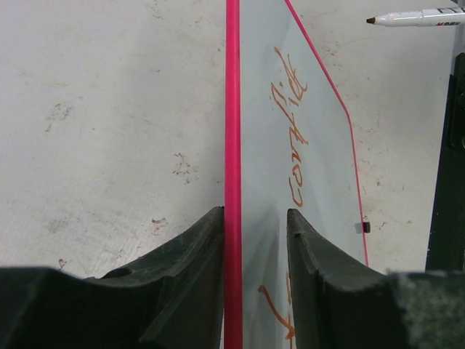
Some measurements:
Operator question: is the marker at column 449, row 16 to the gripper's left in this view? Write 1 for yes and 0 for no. 0
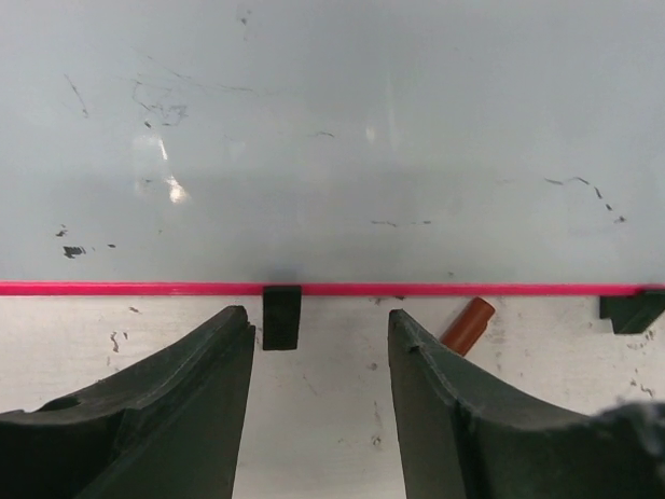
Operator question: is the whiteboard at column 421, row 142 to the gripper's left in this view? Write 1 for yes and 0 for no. 0
